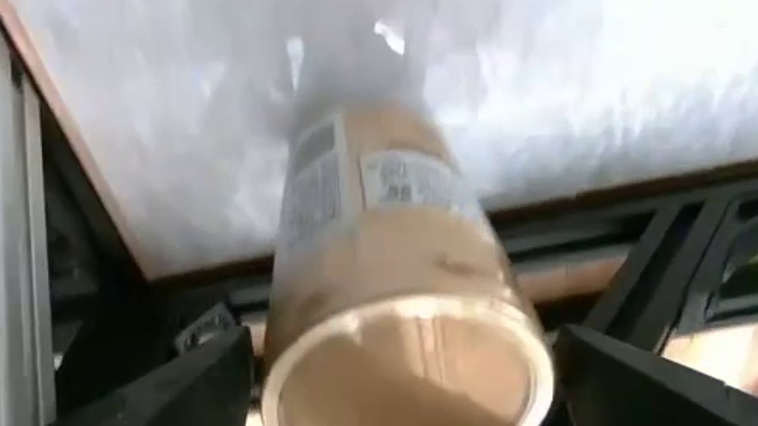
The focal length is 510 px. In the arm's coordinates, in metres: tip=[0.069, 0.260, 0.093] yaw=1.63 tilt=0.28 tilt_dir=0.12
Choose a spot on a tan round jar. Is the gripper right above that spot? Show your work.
Tan round jar: pixel (393, 307)
Spot straight below the gripper: (406, 345)
Offset right in the picture ≈ -0.005 m
Offset up in the picture ≈ 0.020 m
Picture right, in the arm's axes = (cos(yaw), sin(yaw)) = (cos(1.63), sin(1.63)) = (-0.059, 0.998)
Picture up, in the arm's axes = (-sin(yaw), cos(yaw)) = (-0.998, -0.059)
Move = offset right * picture right + offset up * picture up = -0.005 * (-0.059, 0.998) + 0.020 * (-0.998, -0.059) = (-0.020, -0.006) m
New position = tip + move = (0.069, 0.260) + (-0.020, -0.006) = (0.049, 0.254) m
Length of the move = sqrt((-0.020)^2 + (-0.006)^2) = 0.021 m
Lined up (within 0.02 m)? 0.021 >= 0.02, so no
